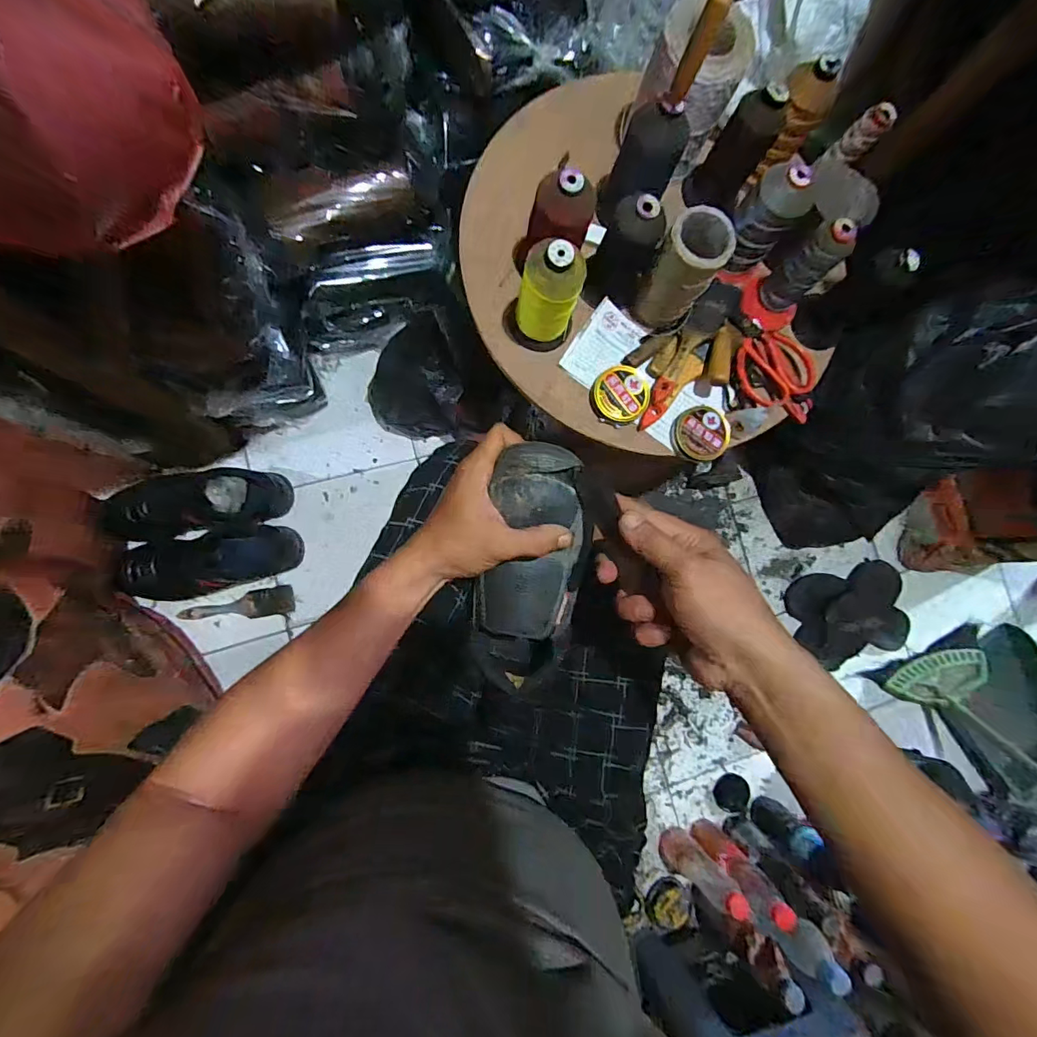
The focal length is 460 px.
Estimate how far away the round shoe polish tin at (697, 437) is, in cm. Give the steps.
Edges: (670, 433), (731, 433)
Actual span ≈ 7.9 cm
Span in pixels = 731 - 670 = 61 px
Distance = focal length · actual span / span in pixels = 460 · 7.9 / 61 = 59.6 cm
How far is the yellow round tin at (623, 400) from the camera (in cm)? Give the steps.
Edges: (619, 365), (619, 427)
Actual span ≈ 7.9 cm
Span in pixels = 427 - 365 = 62 px
Distance = focal length · actual span / span in pixels = 460 · 7.9 / 62 = 58.6 cm
